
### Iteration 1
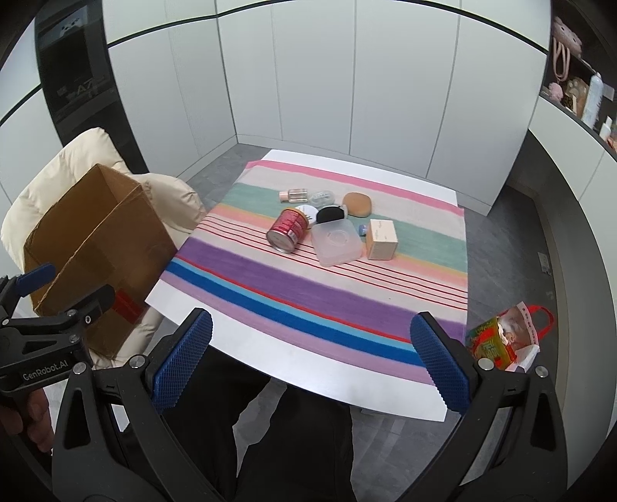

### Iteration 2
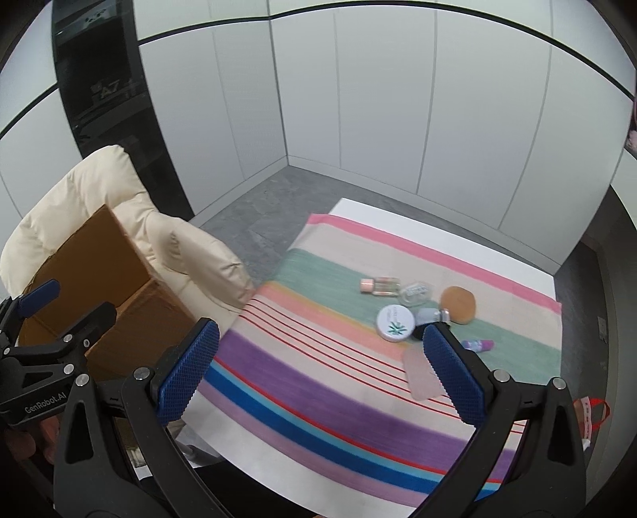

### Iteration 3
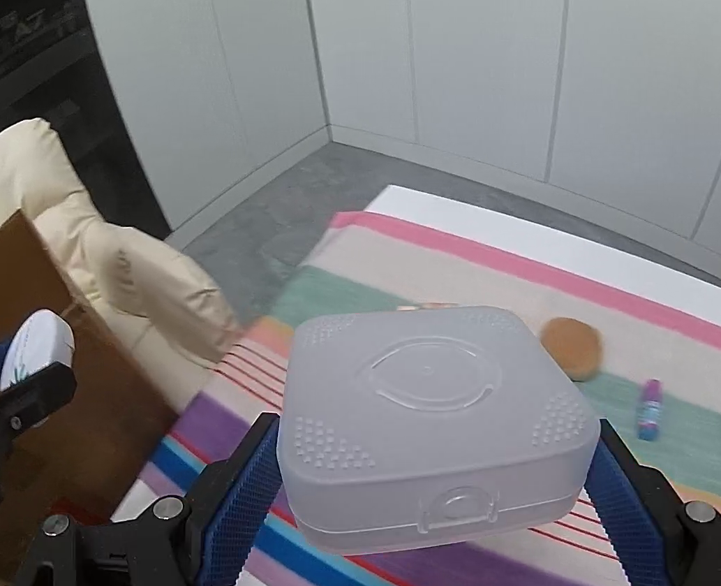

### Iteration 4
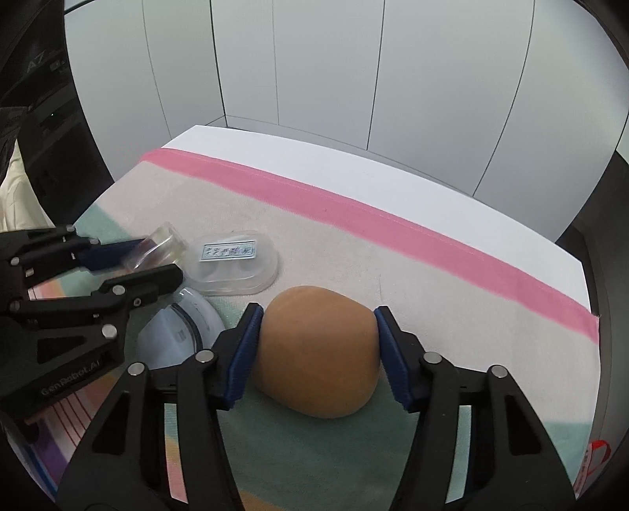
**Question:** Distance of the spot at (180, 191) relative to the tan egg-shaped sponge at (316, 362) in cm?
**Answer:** About 18.7 centimetres apart.

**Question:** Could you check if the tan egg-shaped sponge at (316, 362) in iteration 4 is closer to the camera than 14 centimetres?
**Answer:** yes

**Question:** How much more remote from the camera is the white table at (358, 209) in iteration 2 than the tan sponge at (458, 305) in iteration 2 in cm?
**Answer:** Depth difference is 19.4 centimetres.

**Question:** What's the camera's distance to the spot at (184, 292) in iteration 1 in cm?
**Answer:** Approximately 38.0 centimetres.

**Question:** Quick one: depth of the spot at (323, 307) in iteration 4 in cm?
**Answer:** Estimated at 10.6 centimetres.

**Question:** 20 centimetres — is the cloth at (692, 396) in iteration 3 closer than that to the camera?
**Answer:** no

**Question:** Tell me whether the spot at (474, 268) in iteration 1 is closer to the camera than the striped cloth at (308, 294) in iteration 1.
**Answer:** no

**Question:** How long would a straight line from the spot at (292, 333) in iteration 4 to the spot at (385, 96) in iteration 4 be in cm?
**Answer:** Close to 89.0 centimetres.

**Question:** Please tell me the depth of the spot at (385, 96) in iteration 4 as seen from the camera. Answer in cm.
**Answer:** Its depth is about 72.1 centimetres.

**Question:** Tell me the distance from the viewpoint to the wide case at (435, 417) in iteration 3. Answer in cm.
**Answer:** About 10.0 centimetres from the camera.

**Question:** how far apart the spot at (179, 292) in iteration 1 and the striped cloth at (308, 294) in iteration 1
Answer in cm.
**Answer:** 23.6 centimetres

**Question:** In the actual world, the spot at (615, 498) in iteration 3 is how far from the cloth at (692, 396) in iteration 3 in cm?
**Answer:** ~34.9 centimetres

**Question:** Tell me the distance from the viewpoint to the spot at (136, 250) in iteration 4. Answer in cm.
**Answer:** I'd say 12.5 centimetres.

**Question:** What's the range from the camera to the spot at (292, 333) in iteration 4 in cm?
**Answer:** Depth: 9.7 centimetres.

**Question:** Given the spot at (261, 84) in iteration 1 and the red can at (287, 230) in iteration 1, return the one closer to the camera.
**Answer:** Closer: the red can at (287, 230) in iteration 1

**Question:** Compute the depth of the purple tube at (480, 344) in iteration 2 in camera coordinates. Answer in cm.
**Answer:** The camera is 28.6 centimetres from the purple tube at (480, 344) in iteration 2.

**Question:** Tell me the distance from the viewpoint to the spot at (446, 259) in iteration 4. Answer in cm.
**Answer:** The depth is 15.0 centimetres.

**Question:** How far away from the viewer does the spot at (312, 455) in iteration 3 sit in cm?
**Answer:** Approximately 9.4 centimetres.

